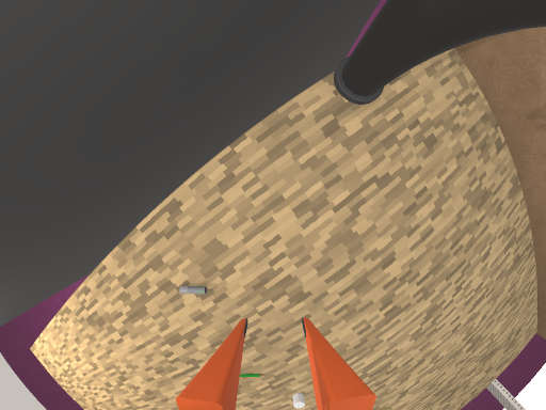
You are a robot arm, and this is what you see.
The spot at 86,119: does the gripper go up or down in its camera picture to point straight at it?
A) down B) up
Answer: B) up
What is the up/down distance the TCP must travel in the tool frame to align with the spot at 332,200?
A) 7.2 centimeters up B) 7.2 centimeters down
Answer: A) 7.2 centimeters up
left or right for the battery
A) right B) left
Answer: B) left
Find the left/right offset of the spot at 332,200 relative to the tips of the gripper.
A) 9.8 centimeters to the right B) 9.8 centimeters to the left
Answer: A) 9.8 centimeters to the right
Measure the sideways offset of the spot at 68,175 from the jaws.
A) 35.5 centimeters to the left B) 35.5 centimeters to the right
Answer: A) 35.5 centimeters to the left
